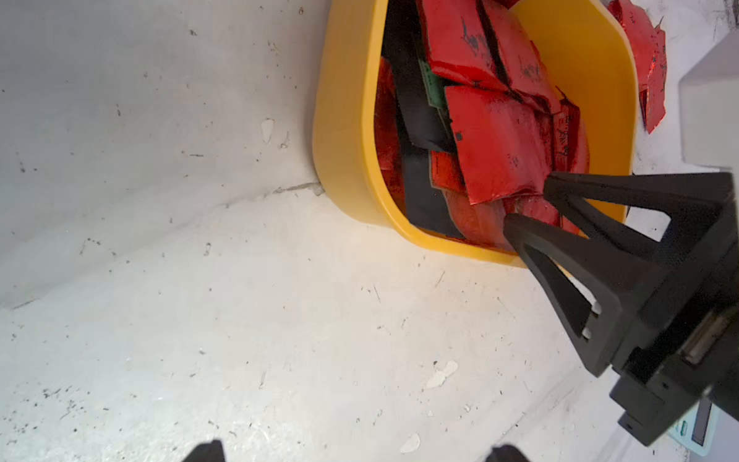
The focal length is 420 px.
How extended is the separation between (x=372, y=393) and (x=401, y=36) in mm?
188

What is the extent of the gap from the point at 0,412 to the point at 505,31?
279 mm

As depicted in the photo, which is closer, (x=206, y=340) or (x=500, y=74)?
(x=206, y=340)

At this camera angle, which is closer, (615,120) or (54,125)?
(54,125)

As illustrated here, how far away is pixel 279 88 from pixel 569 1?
0.633 ft

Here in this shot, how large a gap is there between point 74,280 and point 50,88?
68mm

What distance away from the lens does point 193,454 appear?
0.087 metres

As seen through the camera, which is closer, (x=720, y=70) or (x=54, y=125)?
(x=720, y=70)

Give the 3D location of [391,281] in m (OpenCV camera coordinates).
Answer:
(0.013, 0.030, 0.261)

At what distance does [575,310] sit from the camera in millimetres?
207

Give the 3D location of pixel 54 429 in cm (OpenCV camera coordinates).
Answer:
(-12.2, 7.2, 15.8)

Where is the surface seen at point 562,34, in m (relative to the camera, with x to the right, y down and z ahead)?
(0.135, -0.129, 0.297)

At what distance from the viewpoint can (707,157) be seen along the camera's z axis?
11.9 cm

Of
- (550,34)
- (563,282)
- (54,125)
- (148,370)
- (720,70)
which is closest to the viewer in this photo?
(720,70)

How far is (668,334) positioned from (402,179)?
12.2cm

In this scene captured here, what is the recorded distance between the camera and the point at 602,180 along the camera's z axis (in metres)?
0.210

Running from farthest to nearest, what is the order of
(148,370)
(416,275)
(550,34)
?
(550,34) > (416,275) > (148,370)

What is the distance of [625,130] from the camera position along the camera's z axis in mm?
311

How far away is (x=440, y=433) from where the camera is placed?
0.967 ft

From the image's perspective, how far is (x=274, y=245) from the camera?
21.1cm

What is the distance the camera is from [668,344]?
0.169 m

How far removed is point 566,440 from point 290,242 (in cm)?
35.5

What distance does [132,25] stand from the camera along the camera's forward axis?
168 mm
